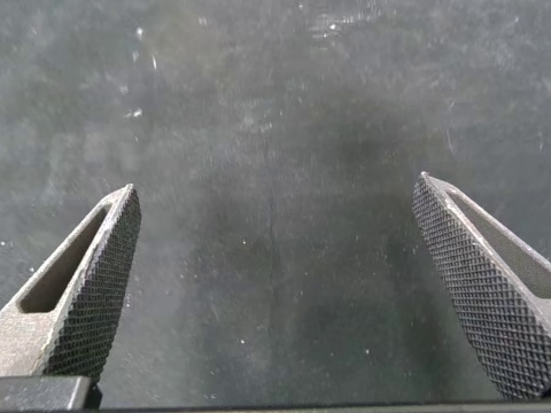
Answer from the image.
**How far away from the viewer does point x=406, y=320 sit? In cm, please.**
Somewhere near 18.0 cm.

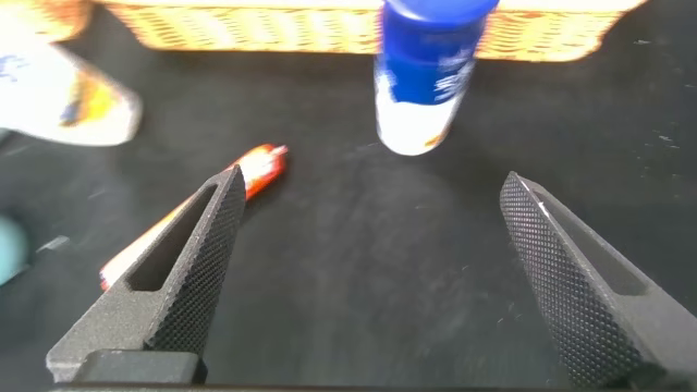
**How far away from the viewer does point x=359, y=122 sit? In cm, please.**
Somewhere near 29.2 cm.

